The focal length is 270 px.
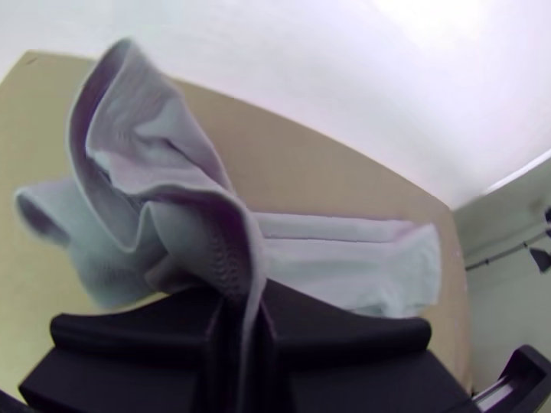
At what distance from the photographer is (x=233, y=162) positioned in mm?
311

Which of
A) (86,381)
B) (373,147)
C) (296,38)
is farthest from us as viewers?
(373,147)

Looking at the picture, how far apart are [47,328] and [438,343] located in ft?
2.262

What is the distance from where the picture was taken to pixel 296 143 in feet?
1.316

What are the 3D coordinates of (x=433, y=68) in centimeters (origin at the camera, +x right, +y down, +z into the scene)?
(29.0, -24.2, 36.1)

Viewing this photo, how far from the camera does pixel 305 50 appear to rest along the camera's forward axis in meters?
0.330

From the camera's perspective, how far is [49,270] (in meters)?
0.152

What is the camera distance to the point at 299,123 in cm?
42.9

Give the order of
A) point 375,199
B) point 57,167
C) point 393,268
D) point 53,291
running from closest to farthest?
1. point 53,291
2. point 57,167
3. point 393,268
4. point 375,199

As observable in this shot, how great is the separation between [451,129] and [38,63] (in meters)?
0.798

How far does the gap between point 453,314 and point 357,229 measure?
498mm

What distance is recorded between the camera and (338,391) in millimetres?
33

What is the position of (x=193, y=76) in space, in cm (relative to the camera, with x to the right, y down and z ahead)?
(-11.4, -19.1, 34.0)

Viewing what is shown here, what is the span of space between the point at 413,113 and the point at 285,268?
0.420 metres

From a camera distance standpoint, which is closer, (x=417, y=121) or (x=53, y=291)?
(x=53, y=291)

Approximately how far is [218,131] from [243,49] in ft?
0.412

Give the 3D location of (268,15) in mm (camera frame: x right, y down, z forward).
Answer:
(0, -243, 272)

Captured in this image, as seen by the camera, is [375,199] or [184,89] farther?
[375,199]

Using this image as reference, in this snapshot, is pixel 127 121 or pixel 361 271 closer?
pixel 127 121

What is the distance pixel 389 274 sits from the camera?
0.389 m

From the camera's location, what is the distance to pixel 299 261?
0.302m

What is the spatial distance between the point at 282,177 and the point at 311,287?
0.146 meters

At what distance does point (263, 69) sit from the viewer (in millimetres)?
353
